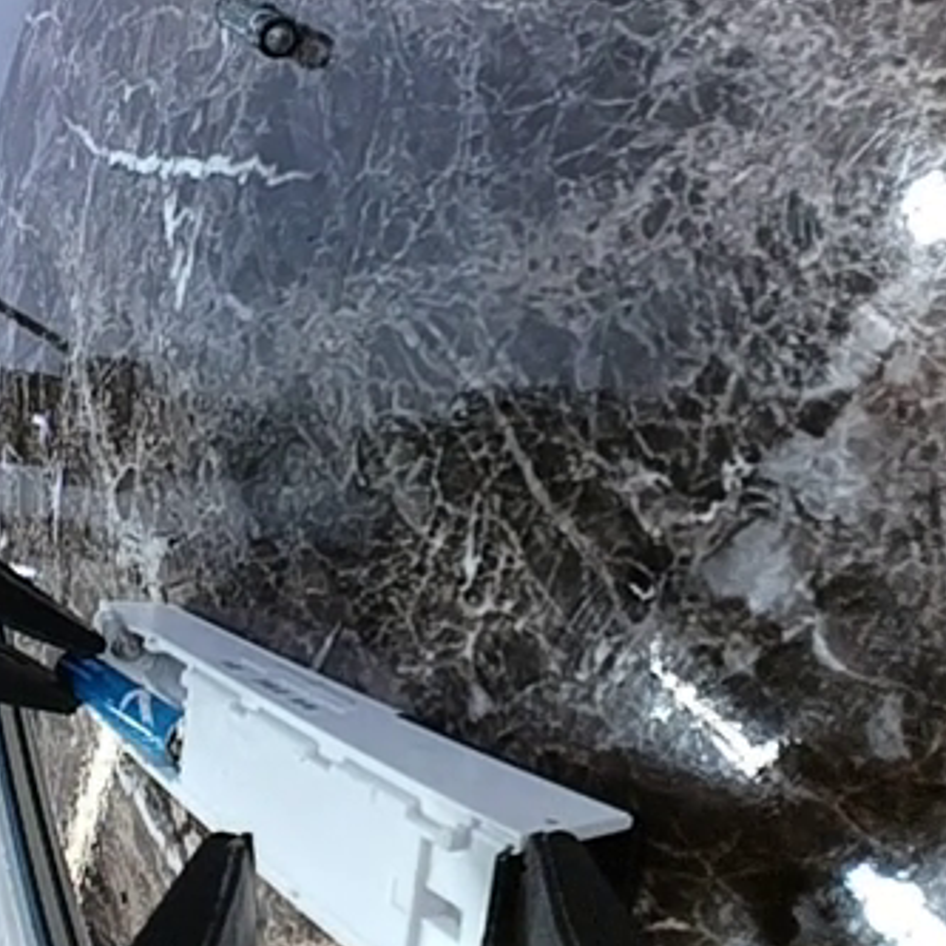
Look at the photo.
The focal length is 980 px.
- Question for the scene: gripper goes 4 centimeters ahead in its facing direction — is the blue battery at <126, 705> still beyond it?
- yes
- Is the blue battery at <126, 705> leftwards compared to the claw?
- yes
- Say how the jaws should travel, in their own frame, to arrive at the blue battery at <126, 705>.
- 5.3 centimeters left, 5.1 centimeters down and 7.6 centimeters forward
